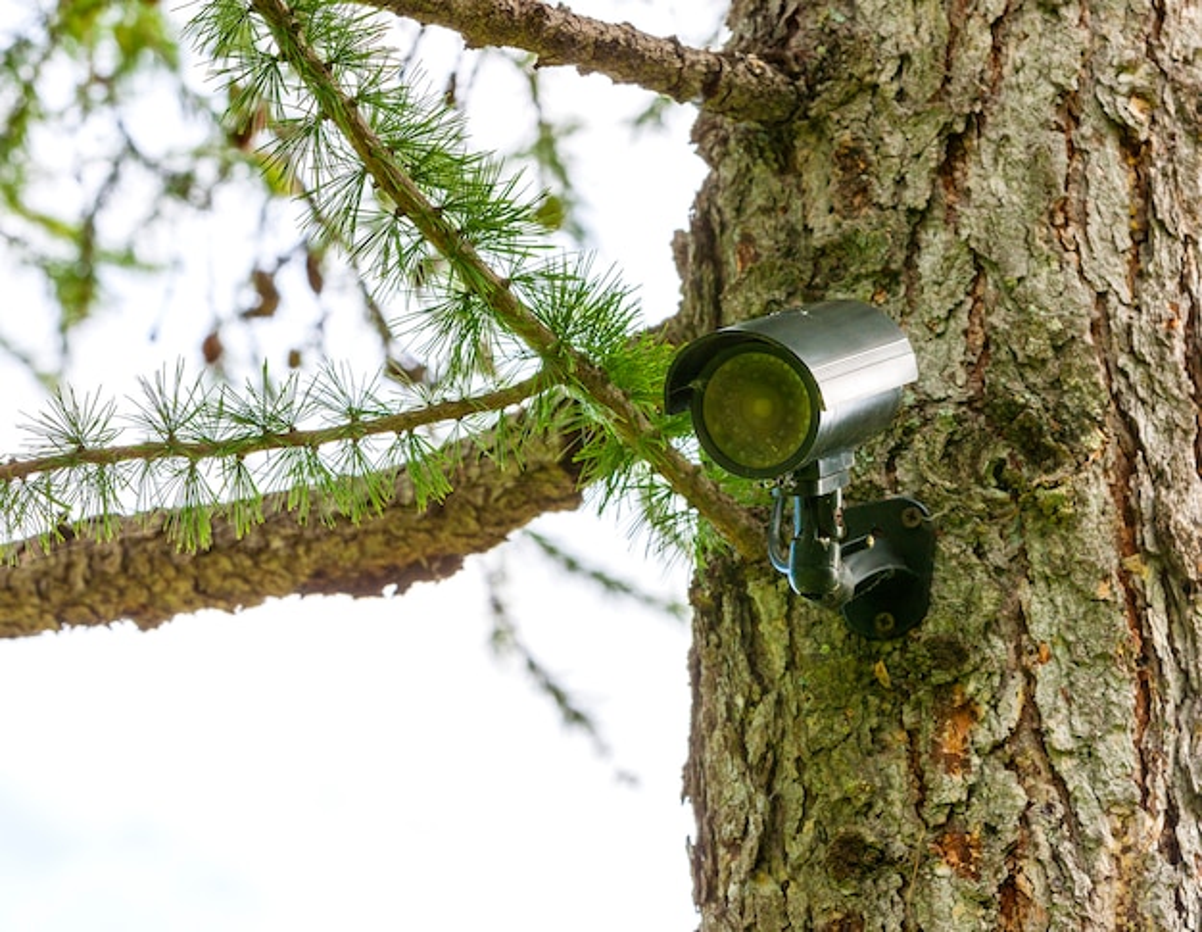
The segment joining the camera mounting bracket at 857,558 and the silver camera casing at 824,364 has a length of 139 mm.
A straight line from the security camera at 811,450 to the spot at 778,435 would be 19 mm long.
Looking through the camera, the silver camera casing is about 898 mm away.
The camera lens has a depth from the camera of 918 mm.
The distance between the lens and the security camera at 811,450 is 899 mm.
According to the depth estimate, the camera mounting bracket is 1002 mm from the camera.
